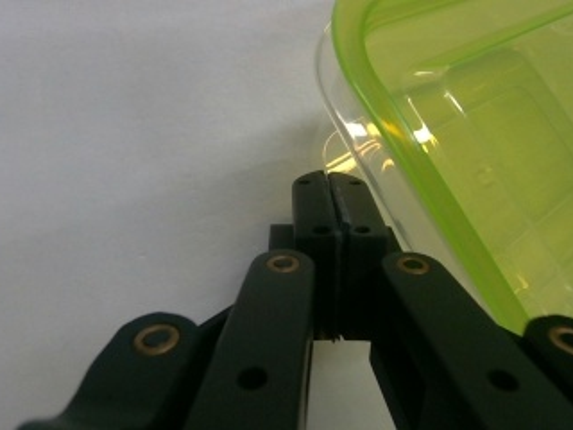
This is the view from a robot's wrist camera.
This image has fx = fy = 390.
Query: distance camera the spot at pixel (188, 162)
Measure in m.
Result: 0.144 m
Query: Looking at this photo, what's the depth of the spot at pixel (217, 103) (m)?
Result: 0.154 m
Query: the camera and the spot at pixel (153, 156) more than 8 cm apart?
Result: yes
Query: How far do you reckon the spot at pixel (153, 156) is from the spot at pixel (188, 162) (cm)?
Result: 1.2 cm
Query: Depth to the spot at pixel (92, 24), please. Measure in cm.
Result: 14.6 cm
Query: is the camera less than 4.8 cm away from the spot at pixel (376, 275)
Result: no
